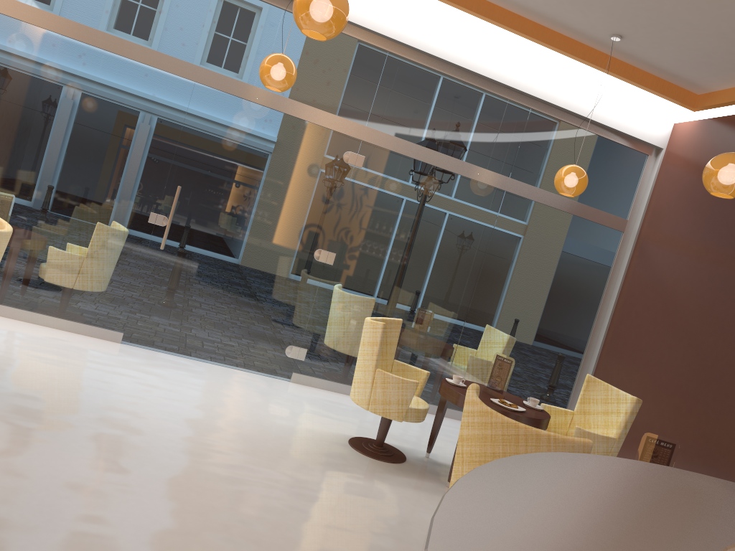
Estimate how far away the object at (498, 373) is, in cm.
502.3
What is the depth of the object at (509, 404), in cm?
474.8
